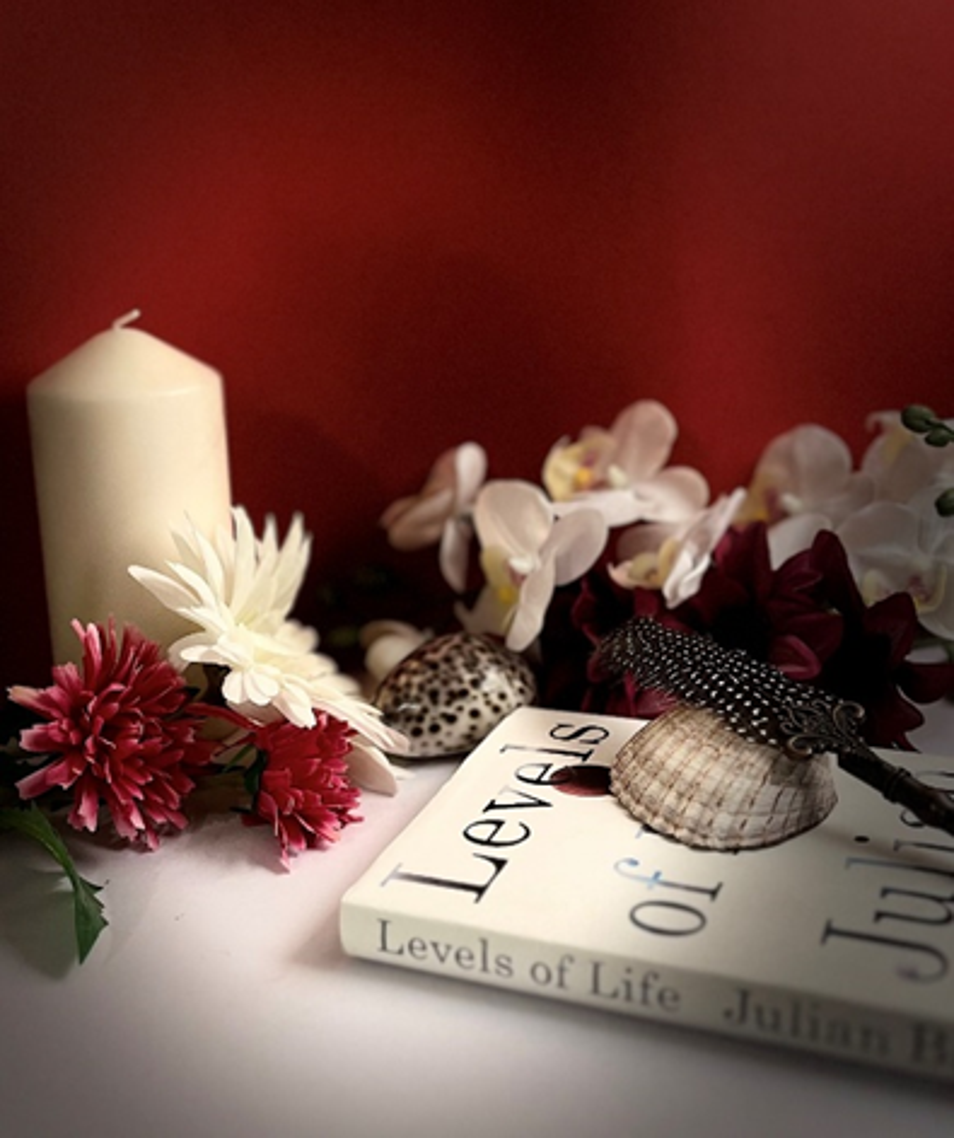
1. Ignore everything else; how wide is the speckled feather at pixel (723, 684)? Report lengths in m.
0.016 meters
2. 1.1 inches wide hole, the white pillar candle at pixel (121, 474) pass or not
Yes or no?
no
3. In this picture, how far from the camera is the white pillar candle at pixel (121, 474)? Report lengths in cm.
56.6 centimeters
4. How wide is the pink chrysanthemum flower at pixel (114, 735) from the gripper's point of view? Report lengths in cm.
6.1 centimeters
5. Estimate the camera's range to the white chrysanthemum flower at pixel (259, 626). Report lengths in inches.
22.3 inches
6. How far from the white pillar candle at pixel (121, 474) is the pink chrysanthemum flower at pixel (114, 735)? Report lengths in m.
0.086 meters
